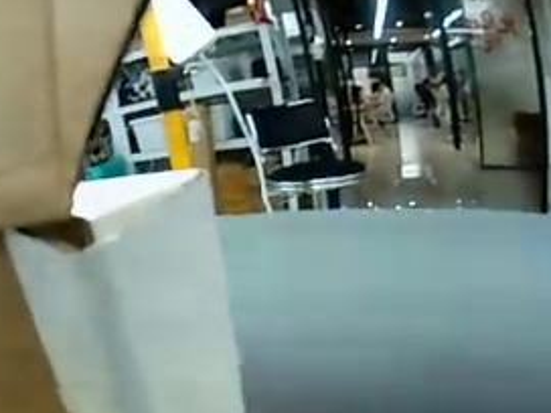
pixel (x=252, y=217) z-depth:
61.3 centimeters
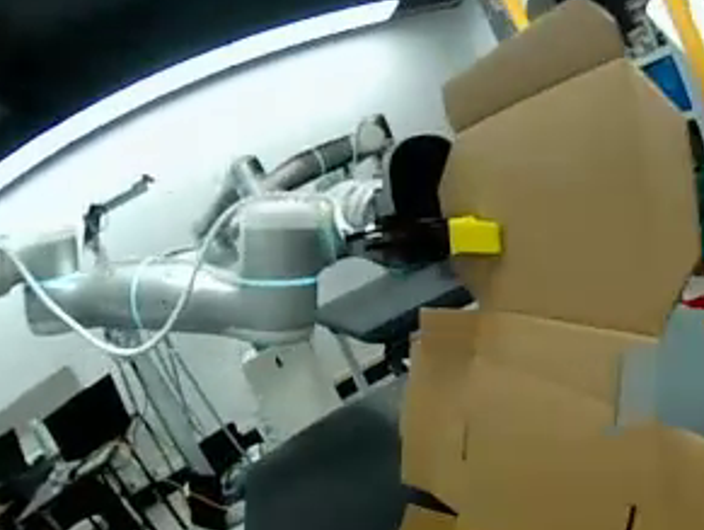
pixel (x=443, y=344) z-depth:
42.0 centimeters
